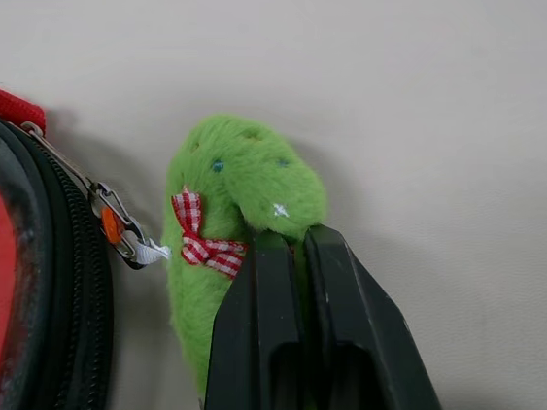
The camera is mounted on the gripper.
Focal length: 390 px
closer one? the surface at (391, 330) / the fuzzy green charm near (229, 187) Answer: The surface at (391, 330), I think.
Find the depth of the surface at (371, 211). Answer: 10.8 centimeters.
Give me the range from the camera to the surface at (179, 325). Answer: It's roughly 8.9 centimeters from the lens.
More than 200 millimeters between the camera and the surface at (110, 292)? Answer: no
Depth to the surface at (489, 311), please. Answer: 9.9 centimeters from the camera.
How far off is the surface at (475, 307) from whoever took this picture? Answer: 9.9 centimeters from the camera.
